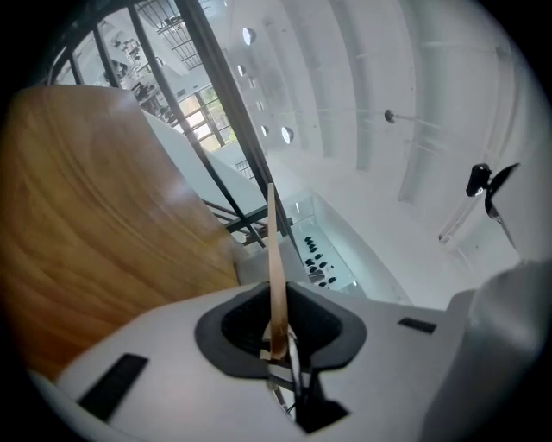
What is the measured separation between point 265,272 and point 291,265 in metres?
0.092

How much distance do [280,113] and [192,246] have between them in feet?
21.661

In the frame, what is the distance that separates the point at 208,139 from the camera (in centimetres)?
600.8

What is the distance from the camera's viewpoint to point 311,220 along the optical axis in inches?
195.82

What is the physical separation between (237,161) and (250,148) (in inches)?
296.93

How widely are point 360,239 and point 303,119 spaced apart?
4.604 meters

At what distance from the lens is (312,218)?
4945 mm

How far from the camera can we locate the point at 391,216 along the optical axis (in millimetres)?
2087

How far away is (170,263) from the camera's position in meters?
0.205

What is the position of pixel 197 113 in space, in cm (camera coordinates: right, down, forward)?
(-402.8, -543.4, 495.7)

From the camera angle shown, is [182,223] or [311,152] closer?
[182,223]

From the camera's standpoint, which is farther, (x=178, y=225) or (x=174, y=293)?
(x=178, y=225)

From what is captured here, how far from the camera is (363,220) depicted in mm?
2298

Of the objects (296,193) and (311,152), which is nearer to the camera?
(296,193)

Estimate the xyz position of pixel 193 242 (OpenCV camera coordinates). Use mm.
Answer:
(-219, 61, 308)

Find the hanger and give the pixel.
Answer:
[277, 258]

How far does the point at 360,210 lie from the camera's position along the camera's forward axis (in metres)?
2.475

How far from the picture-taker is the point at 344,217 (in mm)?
2519
